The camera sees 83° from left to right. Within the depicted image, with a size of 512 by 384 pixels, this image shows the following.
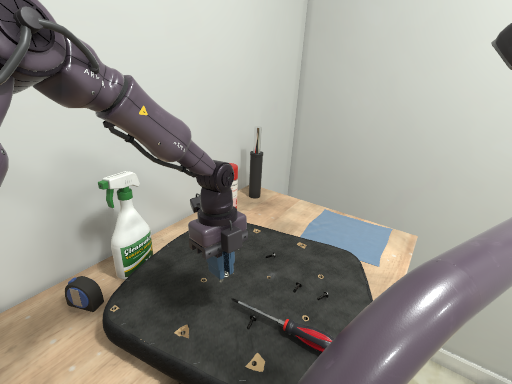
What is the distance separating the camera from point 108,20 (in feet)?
2.103

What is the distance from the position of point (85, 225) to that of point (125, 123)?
1.703ft

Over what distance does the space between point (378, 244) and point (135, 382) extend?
2.473 ft

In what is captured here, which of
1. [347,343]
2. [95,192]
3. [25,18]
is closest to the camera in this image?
[347,343]

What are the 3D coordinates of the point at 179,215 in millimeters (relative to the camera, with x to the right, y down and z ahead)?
(-265, 81, 999)

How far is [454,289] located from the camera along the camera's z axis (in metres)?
0.109

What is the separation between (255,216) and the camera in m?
1.053

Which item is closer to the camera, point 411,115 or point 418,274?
point 418,274

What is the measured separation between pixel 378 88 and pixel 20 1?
131.3 cm

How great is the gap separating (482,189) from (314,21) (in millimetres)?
1025

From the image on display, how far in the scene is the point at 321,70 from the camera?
1382 millimetres

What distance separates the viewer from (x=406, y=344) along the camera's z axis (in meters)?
0.097

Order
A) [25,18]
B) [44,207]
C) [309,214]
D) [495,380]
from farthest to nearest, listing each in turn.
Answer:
[495,380]
[309,214]
[44,207]
[25,18]

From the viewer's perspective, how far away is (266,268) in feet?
2.286

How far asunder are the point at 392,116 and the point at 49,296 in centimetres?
136.4

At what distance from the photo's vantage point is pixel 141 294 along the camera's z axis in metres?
0.601

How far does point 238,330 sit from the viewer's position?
21.00 inches

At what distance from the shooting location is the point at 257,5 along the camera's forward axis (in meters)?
1.040

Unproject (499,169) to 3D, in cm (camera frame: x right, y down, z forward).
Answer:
(94.7, -8.8, 112.3)

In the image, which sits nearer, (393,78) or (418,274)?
(418,274)

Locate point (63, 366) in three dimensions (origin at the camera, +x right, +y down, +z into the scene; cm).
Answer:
(-34.6, 31.4, 51.9)

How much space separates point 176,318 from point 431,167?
1202 millimetres
